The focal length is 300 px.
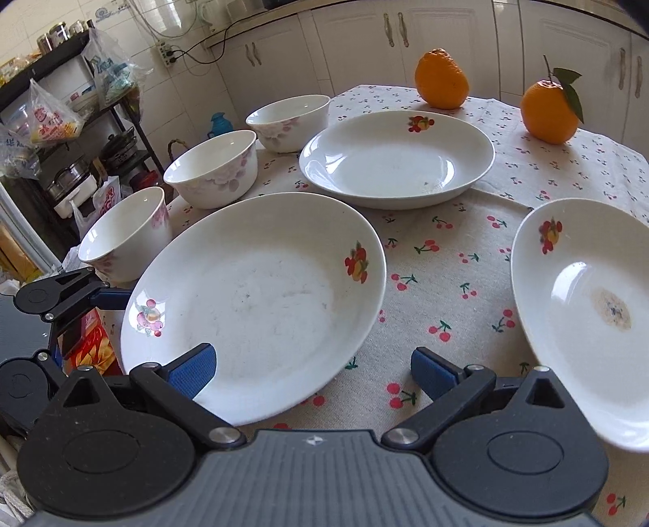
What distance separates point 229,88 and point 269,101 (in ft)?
1.201

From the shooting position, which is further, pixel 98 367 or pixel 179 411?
pixel 98 367

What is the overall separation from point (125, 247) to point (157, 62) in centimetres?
172.4

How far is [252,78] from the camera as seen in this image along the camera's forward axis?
56.00 inches

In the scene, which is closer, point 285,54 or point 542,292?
point 542,292

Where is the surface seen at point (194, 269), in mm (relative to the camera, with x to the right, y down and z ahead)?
(-96, -7, 231)

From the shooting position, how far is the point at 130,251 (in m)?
0.225

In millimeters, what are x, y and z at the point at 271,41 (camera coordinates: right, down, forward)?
(-209, -1164, 1143)

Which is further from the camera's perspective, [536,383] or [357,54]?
[357,54]

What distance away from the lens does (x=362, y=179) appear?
27.4cm

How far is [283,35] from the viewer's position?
1074mm

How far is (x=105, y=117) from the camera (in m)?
1.167

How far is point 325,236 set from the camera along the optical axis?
21.2 centimetres

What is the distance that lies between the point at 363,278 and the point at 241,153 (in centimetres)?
17.9

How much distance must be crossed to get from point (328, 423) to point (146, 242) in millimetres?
209

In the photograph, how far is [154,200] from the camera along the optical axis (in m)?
0.277

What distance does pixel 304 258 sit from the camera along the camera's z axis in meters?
0.217
